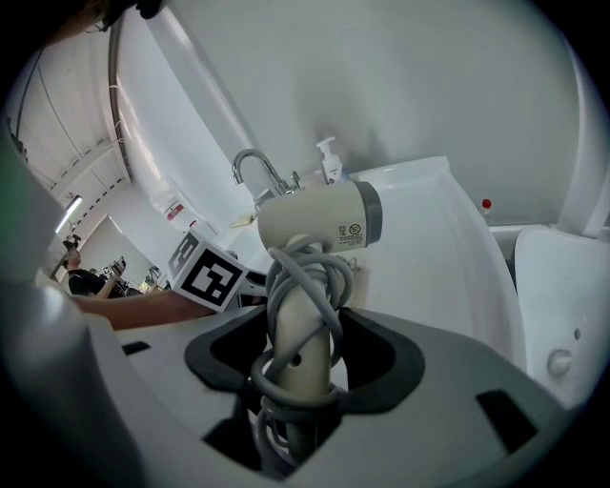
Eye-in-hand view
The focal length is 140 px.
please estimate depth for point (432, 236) about 20 centimetres
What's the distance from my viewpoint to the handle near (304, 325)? about 7 centimetres
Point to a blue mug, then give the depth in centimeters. no blue mug in view
